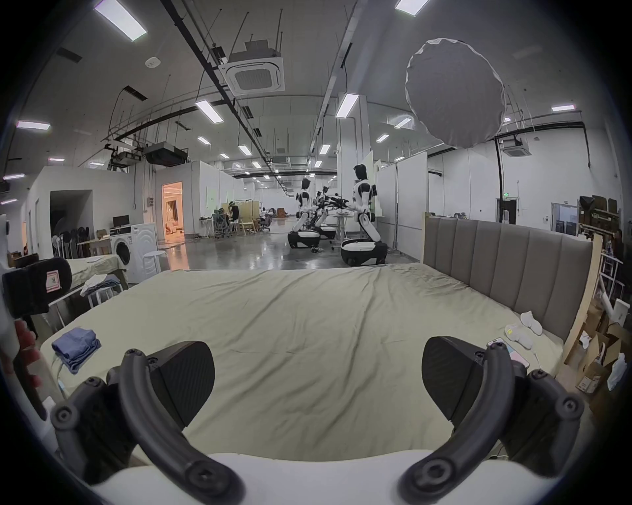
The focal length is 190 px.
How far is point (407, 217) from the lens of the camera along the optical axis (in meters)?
3.059

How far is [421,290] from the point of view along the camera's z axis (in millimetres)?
802

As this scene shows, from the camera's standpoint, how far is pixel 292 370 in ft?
1.258

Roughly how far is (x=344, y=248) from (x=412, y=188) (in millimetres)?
1566

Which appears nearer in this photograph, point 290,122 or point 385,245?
point 385,245

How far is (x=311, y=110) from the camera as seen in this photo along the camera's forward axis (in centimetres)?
597.4

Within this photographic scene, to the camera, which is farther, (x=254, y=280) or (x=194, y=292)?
(x=254, y=280)

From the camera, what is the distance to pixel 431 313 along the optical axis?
1.954 feet

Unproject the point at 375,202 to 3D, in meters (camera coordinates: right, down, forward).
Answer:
(1.240, -1.041, 3.696)

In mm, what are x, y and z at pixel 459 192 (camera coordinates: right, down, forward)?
(8207, -3464, 8330)

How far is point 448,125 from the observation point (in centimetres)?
92.0

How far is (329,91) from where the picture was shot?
3829 millimetres

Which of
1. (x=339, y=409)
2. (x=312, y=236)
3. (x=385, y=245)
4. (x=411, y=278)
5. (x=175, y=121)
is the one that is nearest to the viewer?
(x=339, y=409)

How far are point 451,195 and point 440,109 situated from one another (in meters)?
10.876

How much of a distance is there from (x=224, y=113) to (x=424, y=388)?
874.0 centimetres

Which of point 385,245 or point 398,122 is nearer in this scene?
point 385,245

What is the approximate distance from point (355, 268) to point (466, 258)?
2.258ft

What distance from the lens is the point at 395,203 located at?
3.436 metres

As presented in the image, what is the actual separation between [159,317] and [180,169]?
7.999 metres

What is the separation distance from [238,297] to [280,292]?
0.194m

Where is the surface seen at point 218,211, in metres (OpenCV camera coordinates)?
(-3.466, -1.465, 6.014)

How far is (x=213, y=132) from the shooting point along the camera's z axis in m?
6.893

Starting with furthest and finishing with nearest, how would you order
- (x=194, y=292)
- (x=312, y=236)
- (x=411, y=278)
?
(x=312, y=236) → (x=411, y=278) → (x=194, y=292)
